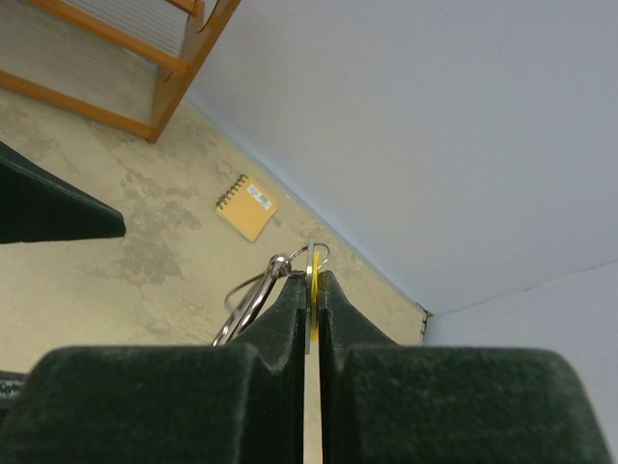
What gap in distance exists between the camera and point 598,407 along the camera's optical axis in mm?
517

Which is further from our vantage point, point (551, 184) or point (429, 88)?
point (551, 184)

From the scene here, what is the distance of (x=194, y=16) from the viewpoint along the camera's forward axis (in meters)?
0.519

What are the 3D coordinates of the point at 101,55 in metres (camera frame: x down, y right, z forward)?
(-0.285, -0.336, 0.589)

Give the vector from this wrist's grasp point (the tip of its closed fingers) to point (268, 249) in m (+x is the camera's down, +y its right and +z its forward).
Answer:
(0.006, -0.078, 0.498)

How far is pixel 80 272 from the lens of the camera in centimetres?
45.0

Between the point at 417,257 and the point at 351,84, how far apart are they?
374 mm

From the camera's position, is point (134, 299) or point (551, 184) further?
point (551, 184)

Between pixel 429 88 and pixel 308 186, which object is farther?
pixel 308 186

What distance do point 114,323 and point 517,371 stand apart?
501 millimetres

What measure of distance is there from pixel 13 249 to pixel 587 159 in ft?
2.495

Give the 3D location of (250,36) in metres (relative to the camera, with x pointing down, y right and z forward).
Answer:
(-0.312, -0.101, 0.585)

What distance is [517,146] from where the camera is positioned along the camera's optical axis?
571 mm

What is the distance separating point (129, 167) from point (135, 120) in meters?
0.087

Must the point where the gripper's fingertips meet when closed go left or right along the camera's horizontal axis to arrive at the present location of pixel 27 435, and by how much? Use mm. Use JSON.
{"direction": "left", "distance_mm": 22}

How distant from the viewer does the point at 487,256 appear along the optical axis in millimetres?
729

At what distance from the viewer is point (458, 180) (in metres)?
0.641

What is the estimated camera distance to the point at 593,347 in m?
0.578

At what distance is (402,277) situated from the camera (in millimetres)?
836

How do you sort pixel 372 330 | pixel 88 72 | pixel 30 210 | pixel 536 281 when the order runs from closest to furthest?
1. pixel 372 330
2. pixel 30 210
3. pixel 88 72
4. pixel 536 281

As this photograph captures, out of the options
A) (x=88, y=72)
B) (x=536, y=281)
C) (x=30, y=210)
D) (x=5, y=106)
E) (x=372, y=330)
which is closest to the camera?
(x=372, y=330)

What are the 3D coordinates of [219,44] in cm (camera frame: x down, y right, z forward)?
(-31.1, -15.5, 61.0)

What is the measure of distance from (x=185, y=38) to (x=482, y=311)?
738 millimetres

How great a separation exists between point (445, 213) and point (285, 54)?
1.267ft

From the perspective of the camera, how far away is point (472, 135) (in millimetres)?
582

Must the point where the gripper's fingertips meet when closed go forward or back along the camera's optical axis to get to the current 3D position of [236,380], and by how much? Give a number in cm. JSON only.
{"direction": "back", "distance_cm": 11.6}

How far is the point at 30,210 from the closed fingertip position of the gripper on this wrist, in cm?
11.9
